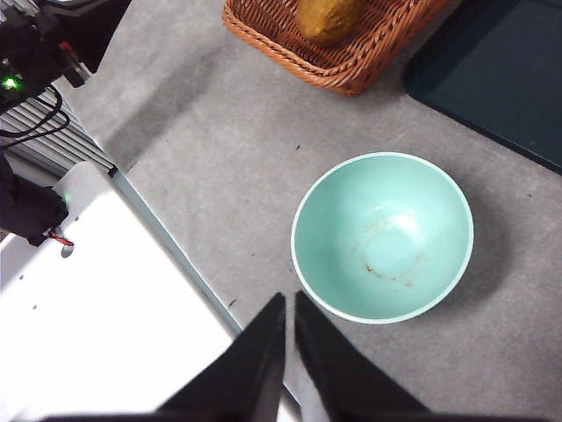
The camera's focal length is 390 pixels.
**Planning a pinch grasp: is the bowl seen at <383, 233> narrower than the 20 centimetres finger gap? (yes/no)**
yes

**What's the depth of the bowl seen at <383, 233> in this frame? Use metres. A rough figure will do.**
about 0.32 metres

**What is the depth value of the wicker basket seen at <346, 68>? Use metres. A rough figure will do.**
about 0.32 metres

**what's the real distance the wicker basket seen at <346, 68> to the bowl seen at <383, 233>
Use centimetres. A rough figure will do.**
about 14 centimetres

